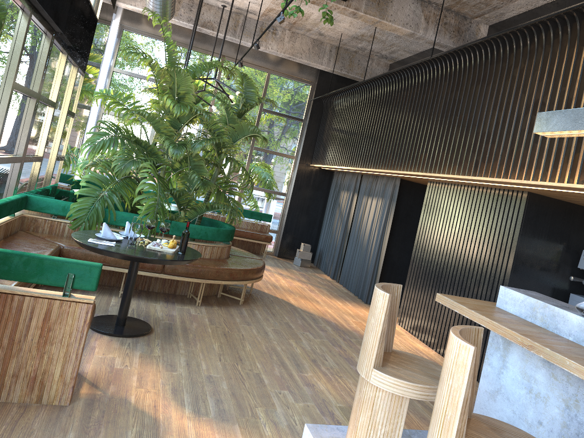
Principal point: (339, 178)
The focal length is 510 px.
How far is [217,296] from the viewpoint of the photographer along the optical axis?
6.32 meters

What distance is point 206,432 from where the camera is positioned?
306cm

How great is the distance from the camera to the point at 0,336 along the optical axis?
2.87 m

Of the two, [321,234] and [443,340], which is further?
[321,234]

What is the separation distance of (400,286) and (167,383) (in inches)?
72.5

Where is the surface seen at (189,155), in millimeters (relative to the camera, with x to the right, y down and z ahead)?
(-1898, -290, 6353)

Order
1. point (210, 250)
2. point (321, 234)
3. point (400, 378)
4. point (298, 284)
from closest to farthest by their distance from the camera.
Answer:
point (400, 378), point (210, 250), point (298, 284), point (321, 234)

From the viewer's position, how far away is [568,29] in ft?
14.2

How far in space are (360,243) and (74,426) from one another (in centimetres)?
615

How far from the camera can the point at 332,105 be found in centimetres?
1028

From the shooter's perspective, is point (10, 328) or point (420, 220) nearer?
point (10, 328)

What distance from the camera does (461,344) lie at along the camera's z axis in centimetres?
203

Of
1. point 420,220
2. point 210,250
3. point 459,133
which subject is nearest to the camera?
point 459,133

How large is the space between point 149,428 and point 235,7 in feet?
25.2

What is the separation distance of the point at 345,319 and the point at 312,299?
0.88 metres

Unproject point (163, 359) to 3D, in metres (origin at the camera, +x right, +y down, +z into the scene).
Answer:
(-1.39, 1.43, 4.00)

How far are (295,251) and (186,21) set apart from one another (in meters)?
5.01

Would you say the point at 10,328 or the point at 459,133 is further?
the point at 459,133

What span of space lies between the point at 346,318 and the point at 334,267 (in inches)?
108

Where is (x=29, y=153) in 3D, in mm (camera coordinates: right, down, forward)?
(-3362, -269, 5484)

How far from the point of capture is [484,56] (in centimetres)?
545

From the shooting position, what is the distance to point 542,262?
5.26 metres

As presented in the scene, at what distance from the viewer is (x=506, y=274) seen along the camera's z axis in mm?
5174
